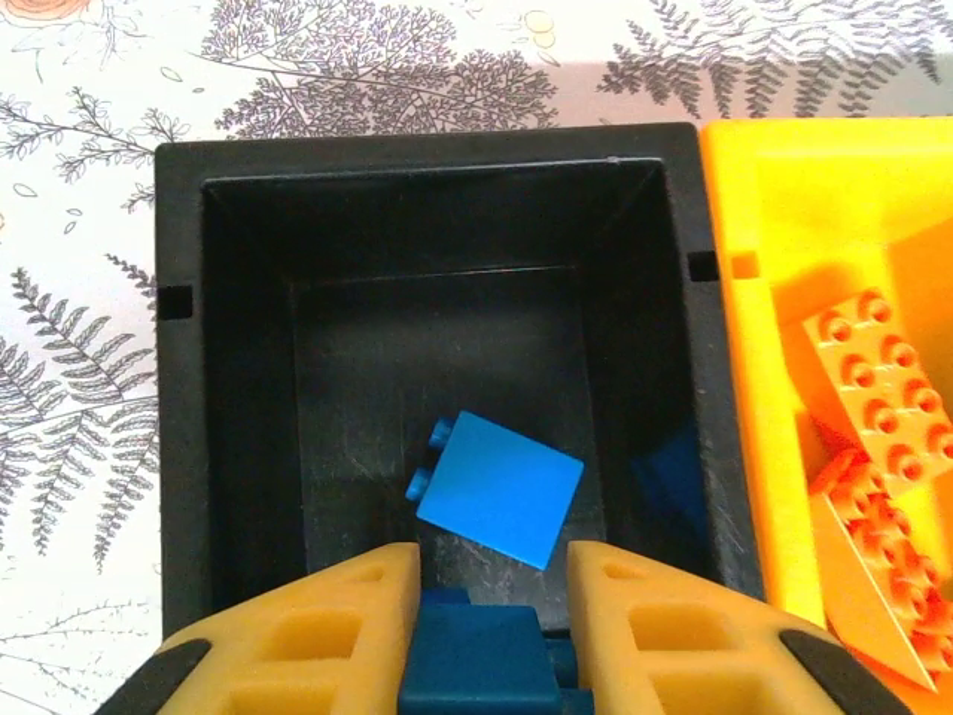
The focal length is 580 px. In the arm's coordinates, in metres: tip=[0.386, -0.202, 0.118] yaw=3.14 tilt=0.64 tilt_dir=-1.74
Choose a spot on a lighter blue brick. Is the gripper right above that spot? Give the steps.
Lighter blue brick: at (498, 487)
Going straight down, the gripper lands at: (463, 527)
Gap right in the picture ≈ 0.009 m
Gap up in the picture ≈ 0.011 m
Picture right, in the arm's axes = (cos(yaw), sin(yaw)) = (cos(3.14), sin(3.14)) = (-1.000, 0.002)
Picture up, in the arm's axes = (-sin(yaw), cos(yaw)) = (-0.002, -1.000)
Move = gap right × picture right + gap up × picture up = 0.009 × (-1.000, 0.002) + 0.011 × (-0.002, -1.000) = (-0.009, -0.011) m
Target = tip + move = (0.386, -0.202) + (-0.009, -0.011) = (0.377, -0.213) m
Length of the move = √((-0.009)² + (-0.011)²) = 0.014 m
Lined up (within 0.02 m)? 0.014 < 0.02, so yes
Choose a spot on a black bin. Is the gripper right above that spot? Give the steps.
Black bin: at (179, 371)
Going straight down, the gripper lands at: (463, 527)
Gap right in the picture ≈ -0.060 m
Gap up in the picture ≈ 0.036 m
Picture right, in the arm's axes = (cos(yaw), sin(yaw)) = (cos(3.14), sin(3.14)) = (-1.000, 0.002)
Picture up, in the arm's axes = (-sin(yaw), cos(yaw)) = (-0.002, -1.000)
Move = gap right × picture right + gap up × picture up = -0.060 × (-1.000, 0.002) + 0.036 × (-0.002, -1.000) = (0.060, -0.036) m
Target = tip + move = (0.386, -0.202) + (0.060, -0.036) = (0.446, -0.238) m
Length of the move = √(0.060² + (-0.036)²) = 0.070 m
Lined up (within 0.02 m)? 0.070 ≥ 0.02, so no
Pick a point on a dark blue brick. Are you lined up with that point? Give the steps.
Dark blue brick: at (477, 654)
Going straight down, the gripper lands at: (463, 527)
Gap right in the picture ≈ -0.005 m (measured parallel to the ground, though from here the point appears right of the landing spot)
Gap up in the picture ≈ -0.007 m
Picture right, in the arm's axes = (cos(yaw), sin(yaw)) = (cos(3.14), sin(3.14)) = (-1.000, 0.002)
Picture up, in the arm's axes = (-sin(yaw), cos(yaw)) = (-0.002, -1.000)
Move = gap right × picture right + gap up × picture up = -0.005 × (-1.000, 0.002) + (-0.007) × (-0.002, -1.000) = (0.005, 0.007) m
Target = tip + move = (0.386, -0.202) + (0.005, 0.007) = (0.391, -0.195) m
Length of the move = √(0.005² + 0.007²) = 0.009 m
Lined up (within 0.02 m)? 0.009 < 0.02, so yes
